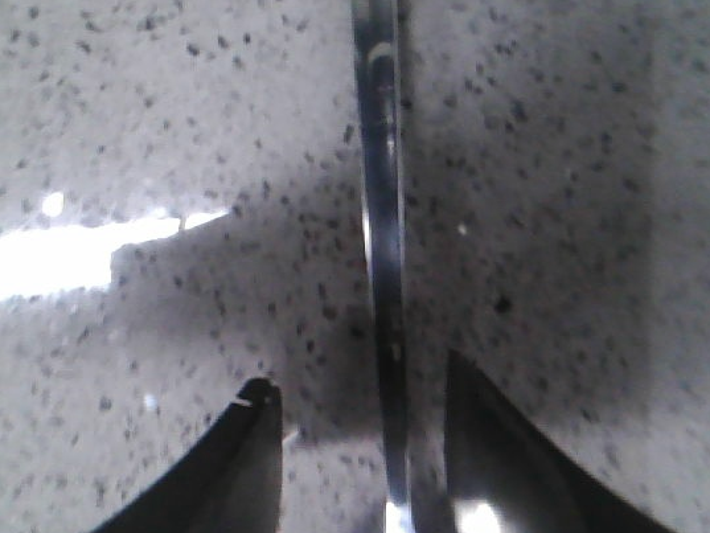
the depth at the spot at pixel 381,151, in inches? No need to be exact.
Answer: About 5in.
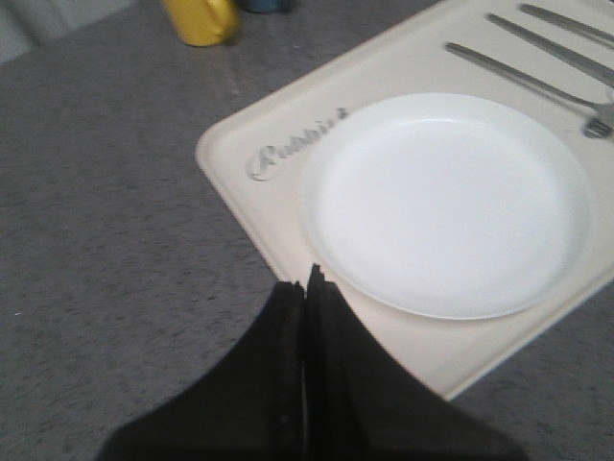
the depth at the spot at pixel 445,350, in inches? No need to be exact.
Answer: About 10in.
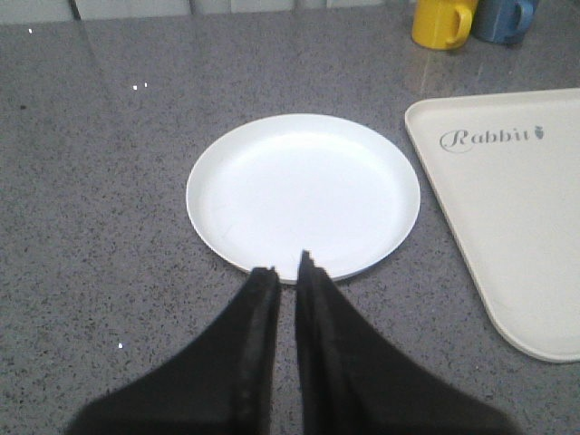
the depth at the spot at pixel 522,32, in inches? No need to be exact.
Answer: About 21in.
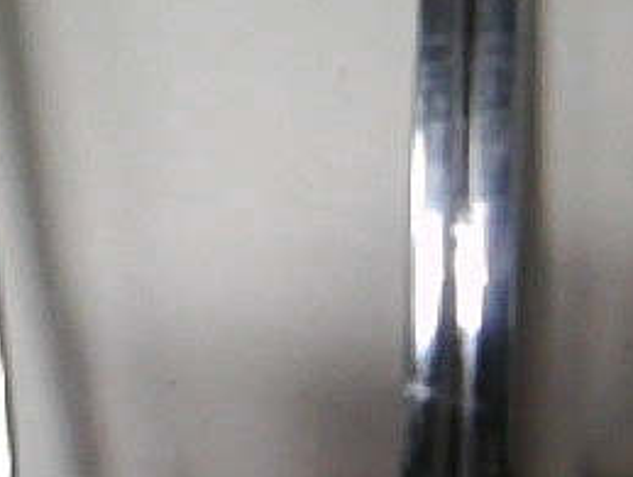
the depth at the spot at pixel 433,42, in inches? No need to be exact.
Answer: About 5in.
